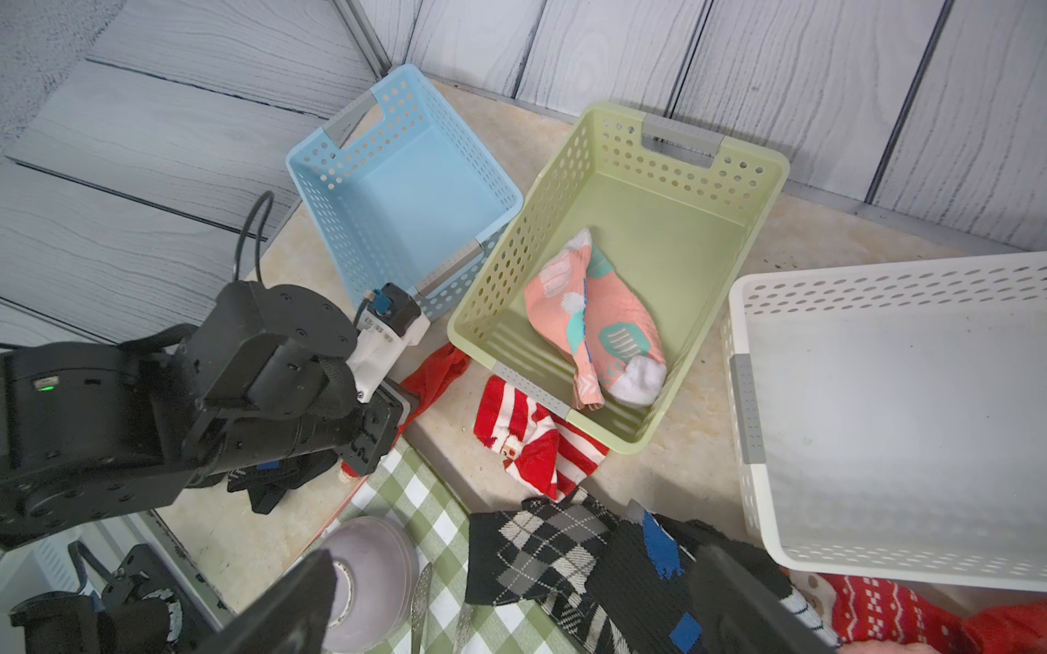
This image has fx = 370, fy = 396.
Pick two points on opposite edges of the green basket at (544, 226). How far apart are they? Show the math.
True span: about 29.6 cm
Edges: (537, 401), (694, 127)
Span in the image = sqrt((694 - 537)^2 + (401 - 127)^2) = 316 px
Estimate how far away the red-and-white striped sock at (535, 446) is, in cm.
36.1
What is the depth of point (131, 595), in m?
0.42
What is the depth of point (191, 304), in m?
0.56
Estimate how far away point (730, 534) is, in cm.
32.8
